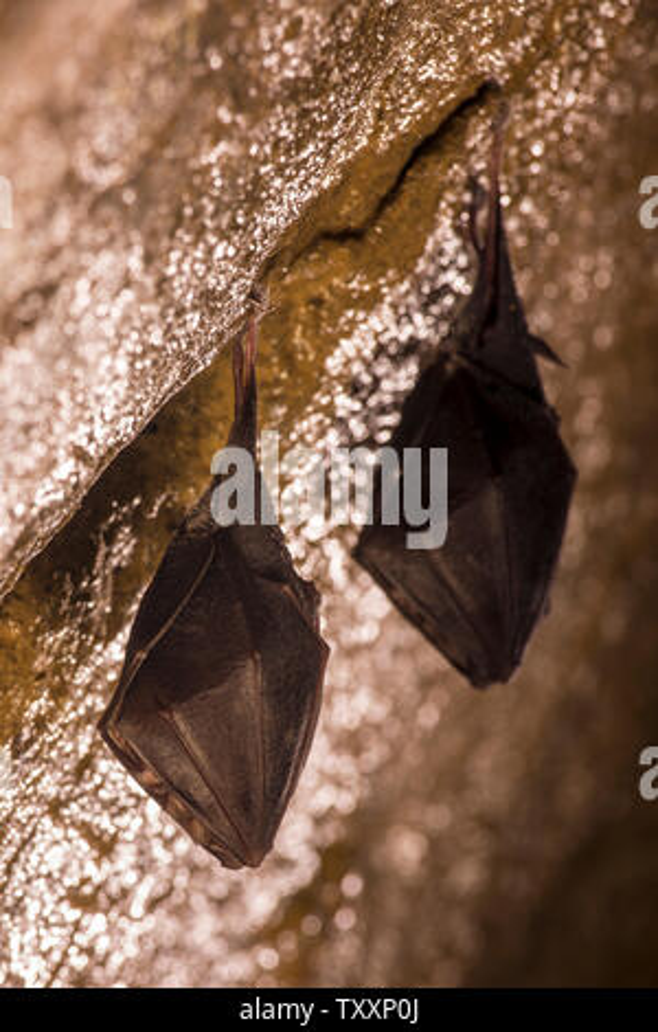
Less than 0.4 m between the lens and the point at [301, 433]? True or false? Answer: True.
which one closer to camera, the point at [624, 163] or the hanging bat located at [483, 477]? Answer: The hanging bat located at [483, 477].
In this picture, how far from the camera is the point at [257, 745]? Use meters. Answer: About 0.210 m.
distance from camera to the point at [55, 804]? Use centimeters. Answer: About 23.6 cm.
